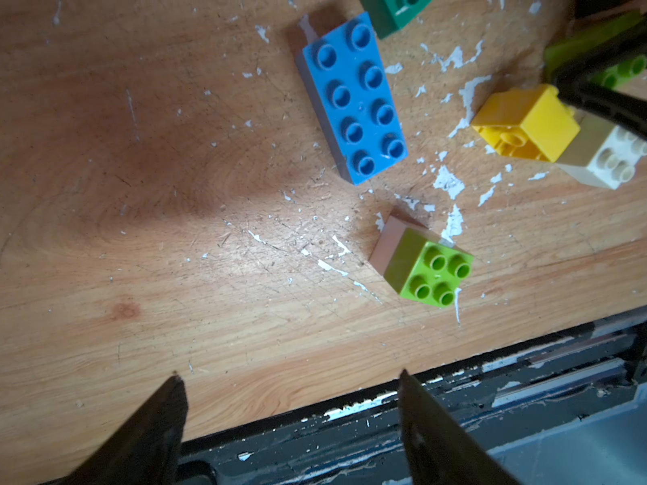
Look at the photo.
| end effector approach distance the yellow brick at (x=524, y=122) | 7.6cm. |
| Cam-frame end effector up/down to face the long blue studded plastic brick at (x=341, y=64) | Up. |
| left or right from the jaws to the lime green lego brick at (x=427, y=270) | Right. |
| vertical TCP jog to the lime green lego brick at (x=427, y=270) in wrist frame | Up by 0.9cm. |
| end effector lateral offset to the yellow brick at (x=524, y=122) | Right by 11.3cm. |
| depth at the lime green lego brick at (x=427, y=270) | 14.2cm. |
| gripper lateral delta to the long blue studded plastic brick at (x=341, y=64) | Right by 2.3cm. |
| fingertips to the long blue studded plastic brick at (x=341, y=64) along approach axis | 7.7cm. |
